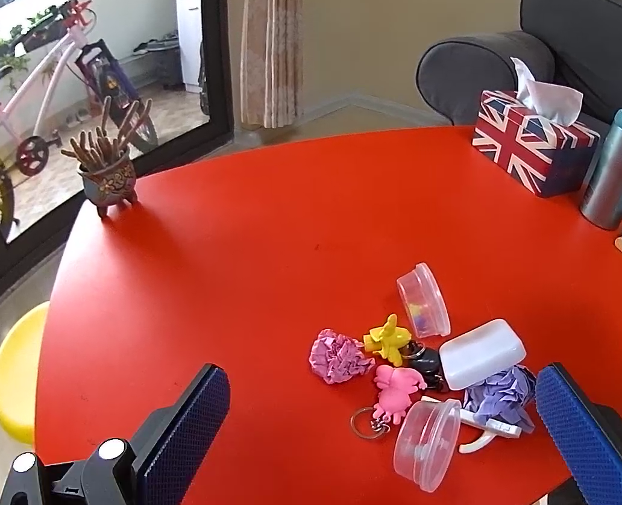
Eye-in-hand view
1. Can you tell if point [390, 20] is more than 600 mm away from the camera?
Yes.
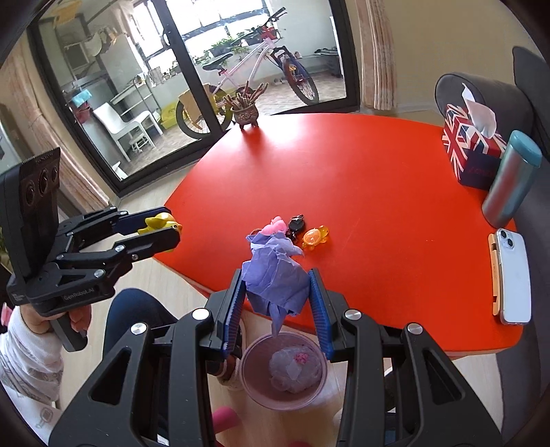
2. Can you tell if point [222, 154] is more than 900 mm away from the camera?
No.
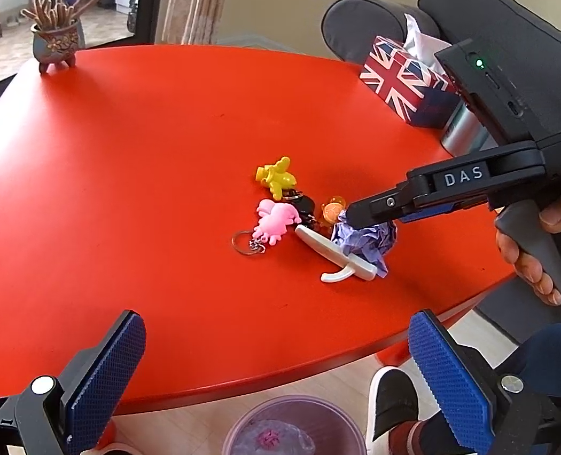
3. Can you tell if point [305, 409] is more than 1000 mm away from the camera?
No.
